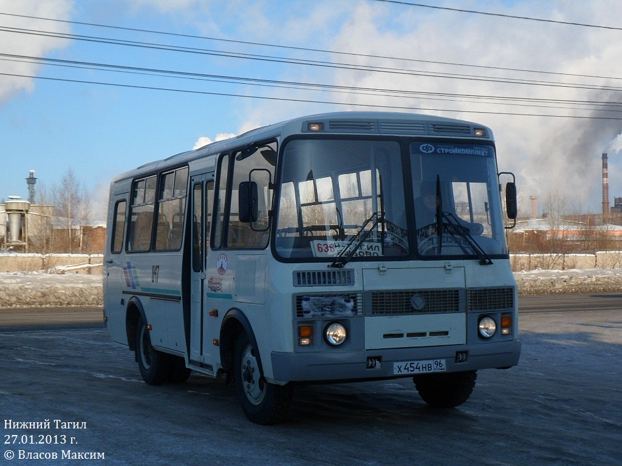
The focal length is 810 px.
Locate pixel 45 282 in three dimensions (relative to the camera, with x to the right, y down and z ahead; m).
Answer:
(-10.61, 1.98, 32.41)

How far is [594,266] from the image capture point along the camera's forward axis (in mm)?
54312

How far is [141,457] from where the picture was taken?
21.2ft

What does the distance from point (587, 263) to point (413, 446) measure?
166 ft

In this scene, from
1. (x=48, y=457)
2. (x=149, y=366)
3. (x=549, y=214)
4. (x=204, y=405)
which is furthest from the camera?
(x=549, y=214)

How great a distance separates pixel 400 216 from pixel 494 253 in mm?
1064

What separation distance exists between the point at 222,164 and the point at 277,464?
3802 mm

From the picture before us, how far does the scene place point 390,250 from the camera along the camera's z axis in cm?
759

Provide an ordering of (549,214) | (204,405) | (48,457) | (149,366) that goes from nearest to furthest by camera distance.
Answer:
(48,457) < (204,405) < (149,366) < (549,214)

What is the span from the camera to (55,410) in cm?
860

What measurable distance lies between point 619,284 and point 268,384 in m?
35.3

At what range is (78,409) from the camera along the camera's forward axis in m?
8.66

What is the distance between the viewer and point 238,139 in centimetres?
873

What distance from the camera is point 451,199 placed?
7.90 meters

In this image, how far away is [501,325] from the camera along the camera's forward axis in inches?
309

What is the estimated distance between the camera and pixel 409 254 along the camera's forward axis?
7.61m

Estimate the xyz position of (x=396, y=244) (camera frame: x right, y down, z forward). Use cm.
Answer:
(81, 11, 763)

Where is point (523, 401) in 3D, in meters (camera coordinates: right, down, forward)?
(2.37, 1.88, 9.05)

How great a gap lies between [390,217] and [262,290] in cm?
139

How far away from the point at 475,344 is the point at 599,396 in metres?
2.58

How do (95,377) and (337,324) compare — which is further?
(95,377)

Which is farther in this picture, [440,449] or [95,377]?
[95,377]

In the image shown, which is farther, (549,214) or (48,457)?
(549,214)
